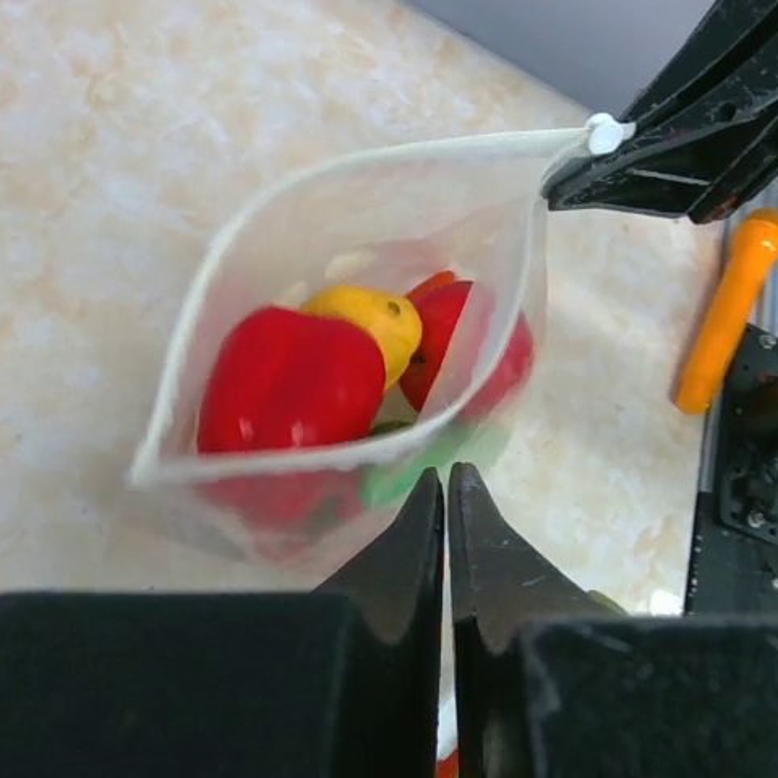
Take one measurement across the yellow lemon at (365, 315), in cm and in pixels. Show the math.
Actual span ~ 5.0 cm
Edges: (332, 285), (411, 355)
Span in pixels = sqrt((411 - 332)**2 + (355 - 285)**2) = 106 px
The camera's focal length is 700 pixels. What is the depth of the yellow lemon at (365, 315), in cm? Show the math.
Depth = focal length * actual span / span in pixels = 700 * 5.0 / 106 = 33.0 cm
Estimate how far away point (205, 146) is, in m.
0.49
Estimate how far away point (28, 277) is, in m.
0.42
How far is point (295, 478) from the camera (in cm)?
26.5
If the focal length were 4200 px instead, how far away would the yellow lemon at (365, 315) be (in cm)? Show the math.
Depth = focal length * actual span / span in pixels = 4200 * 5.0 / 106 = 198.1 cm
